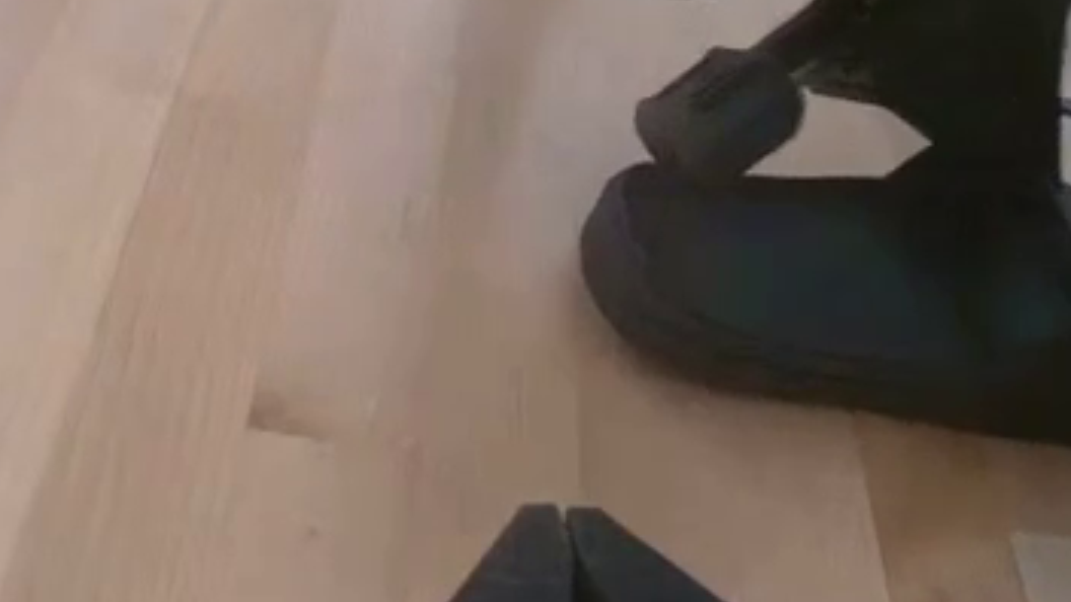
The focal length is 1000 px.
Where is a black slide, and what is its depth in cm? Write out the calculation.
Location: (990, 314)
Endpoints: (902, 415), (943, 175)
Apparent span = √((943 − 902)² + (415 − 175)²) = 243 px
Real span ≈ 7.8 cm
Distance from the camera = focal length × real span ÷ apparent span = 1000 × 7.8 ÷ 243 = 32.1 cm
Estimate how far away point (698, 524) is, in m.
0.28
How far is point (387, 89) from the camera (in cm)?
36.3
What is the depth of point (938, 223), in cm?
31.9
